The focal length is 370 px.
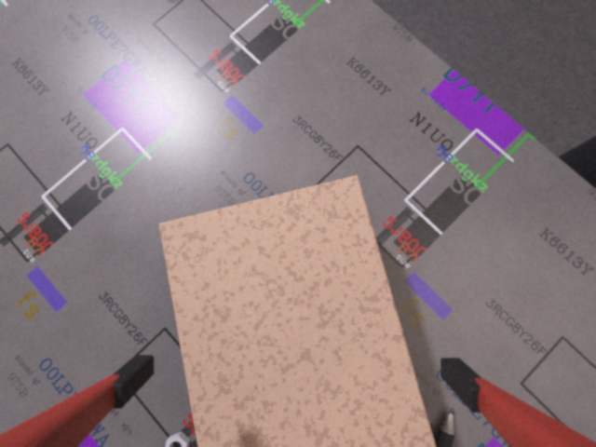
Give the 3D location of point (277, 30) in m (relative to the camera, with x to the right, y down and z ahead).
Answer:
(-0.016, -0.149, 0.285)

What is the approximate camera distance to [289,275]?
7.13 inches

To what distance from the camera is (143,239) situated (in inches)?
10.15

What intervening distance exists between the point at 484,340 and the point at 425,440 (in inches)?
3.90

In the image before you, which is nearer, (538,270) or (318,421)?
(318,421)

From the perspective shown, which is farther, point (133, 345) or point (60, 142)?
point (60, 142)

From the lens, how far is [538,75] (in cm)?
104.8

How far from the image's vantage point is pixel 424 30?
1.09 metres

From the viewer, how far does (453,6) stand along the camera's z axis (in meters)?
1.10

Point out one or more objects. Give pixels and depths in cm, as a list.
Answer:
- nut (180, 439): 22.7 cm
- box (291, 325): 17.7 cm

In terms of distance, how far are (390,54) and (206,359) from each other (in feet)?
0.81

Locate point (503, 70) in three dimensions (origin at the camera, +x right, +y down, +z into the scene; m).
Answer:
(0.586, -0.437, 1.054)

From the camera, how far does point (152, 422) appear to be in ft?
0.77

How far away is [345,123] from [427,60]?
8.0 cm

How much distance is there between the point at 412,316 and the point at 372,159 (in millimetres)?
110

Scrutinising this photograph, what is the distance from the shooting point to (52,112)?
27.8 cm

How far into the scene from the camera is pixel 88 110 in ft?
0.91

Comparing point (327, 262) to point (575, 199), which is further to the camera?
point (575, 199)
